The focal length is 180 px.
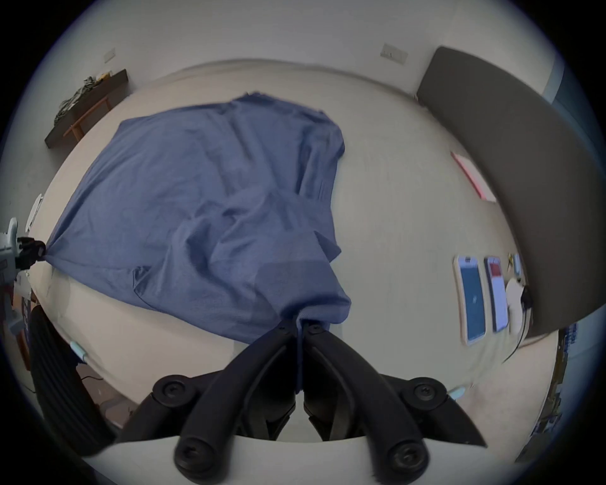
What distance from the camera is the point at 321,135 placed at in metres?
0.311

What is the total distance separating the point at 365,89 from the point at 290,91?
1.348ft

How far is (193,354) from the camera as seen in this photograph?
5.52 inches

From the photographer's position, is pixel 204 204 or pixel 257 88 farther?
pixel 257 88

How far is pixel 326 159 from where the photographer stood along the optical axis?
0.913 ft

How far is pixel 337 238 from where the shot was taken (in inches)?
8.84

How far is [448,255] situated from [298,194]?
0.881 feet

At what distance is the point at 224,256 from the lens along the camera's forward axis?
174mm

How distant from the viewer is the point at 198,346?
0.145m

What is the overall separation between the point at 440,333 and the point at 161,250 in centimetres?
38.1

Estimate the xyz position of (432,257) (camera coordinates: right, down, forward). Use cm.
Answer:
(20.5, 2.3, 23.5)

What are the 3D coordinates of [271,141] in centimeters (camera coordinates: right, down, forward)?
(-5.5, -17.6, 27.9)

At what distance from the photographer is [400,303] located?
198 millimetres

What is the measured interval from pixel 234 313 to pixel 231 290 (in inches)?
0.87

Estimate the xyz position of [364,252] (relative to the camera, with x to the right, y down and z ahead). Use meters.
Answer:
(0.079, 0.013, 0.221)

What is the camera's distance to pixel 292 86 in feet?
1.539

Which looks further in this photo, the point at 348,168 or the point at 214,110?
the point at 214,110

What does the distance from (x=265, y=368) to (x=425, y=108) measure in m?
1.313

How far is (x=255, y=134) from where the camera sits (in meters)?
0.279

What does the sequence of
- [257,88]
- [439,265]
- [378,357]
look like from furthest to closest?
[257,88], [439,265], [378,357]

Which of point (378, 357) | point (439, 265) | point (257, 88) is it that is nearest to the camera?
point (378, 357)

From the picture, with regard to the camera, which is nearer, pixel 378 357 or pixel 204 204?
pixel 378 357

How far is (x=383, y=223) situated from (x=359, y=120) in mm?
332
